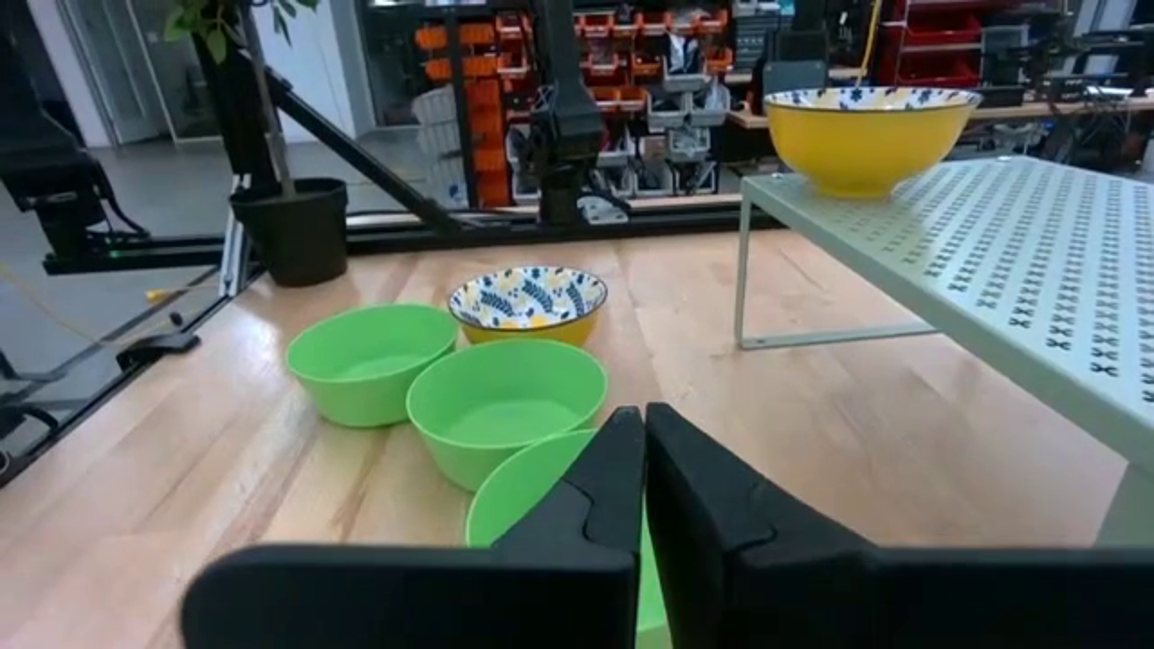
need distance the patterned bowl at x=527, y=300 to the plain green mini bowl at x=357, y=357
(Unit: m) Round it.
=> 0.14 metres
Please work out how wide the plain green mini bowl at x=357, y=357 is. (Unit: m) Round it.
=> 0.10 metres
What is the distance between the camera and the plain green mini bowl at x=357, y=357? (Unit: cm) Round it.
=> 46 centimetres
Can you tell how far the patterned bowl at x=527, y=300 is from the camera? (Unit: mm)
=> 501 millimetres
